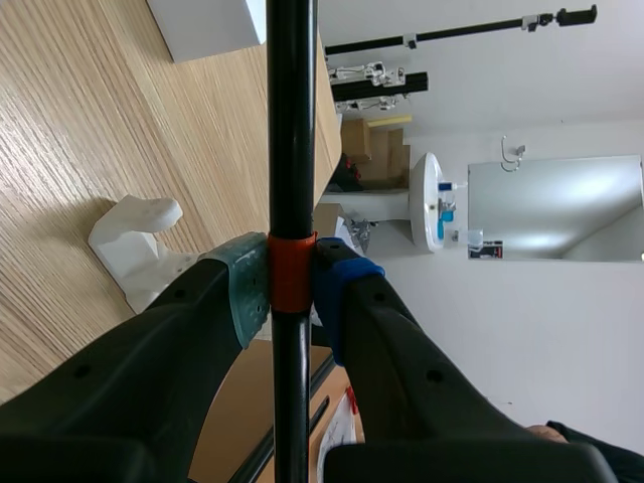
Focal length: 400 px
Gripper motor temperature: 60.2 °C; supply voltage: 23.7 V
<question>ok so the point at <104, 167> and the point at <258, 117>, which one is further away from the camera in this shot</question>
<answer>point at <258, 117></answer>
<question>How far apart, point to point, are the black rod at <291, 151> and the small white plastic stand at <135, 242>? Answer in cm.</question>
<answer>18.1</answer>
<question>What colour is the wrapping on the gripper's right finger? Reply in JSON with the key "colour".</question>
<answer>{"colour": "blue"}</answer>
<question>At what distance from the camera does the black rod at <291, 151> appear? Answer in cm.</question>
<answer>9.7</answer>
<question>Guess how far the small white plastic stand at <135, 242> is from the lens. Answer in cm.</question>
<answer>24.0</answer>
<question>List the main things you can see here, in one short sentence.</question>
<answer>I can see a banded black rod between gripper fingers, a wooden surface, white objects, a sink, a mirror and some cardboard.</answer>
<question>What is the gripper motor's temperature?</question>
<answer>The gripper motor is at 60.2 °C.</answer>
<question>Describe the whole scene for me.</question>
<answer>A gripper with two dark fingers is at a black rod that runs from the top of the view to the bottom. To the left is a light wooden surface with a white object on it. In the background there is a white sink, a mirror on a pale wall and some cardboard.</answer>
